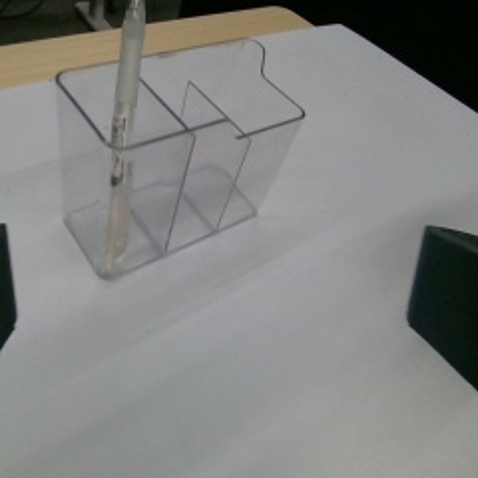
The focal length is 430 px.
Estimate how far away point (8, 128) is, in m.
0.330
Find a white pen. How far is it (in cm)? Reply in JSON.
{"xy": [116, 190], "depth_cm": 20.2}
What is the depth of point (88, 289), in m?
0.255
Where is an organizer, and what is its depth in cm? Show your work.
Location: (188, 194)
Endpoints: (164, 55), (196, 239)
Size in the image = √((196 − 164)² + (239 − 55)²) = 187 px
Actual size ≈ 11.2 cm
Distance = focal length × actual size / size in the image = 430 × 11.2 / 187 = 25.8 cm
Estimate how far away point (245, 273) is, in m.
0.284
